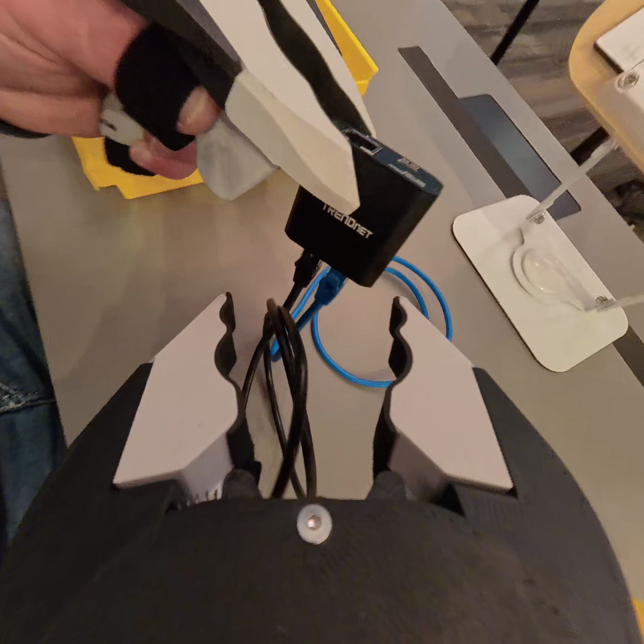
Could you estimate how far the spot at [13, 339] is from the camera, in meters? 0.250
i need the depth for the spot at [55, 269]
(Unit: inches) 10.3
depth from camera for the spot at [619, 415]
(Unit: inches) 13.5
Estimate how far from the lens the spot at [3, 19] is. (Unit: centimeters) 9.1
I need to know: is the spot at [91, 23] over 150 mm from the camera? no
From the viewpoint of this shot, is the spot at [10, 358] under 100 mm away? no
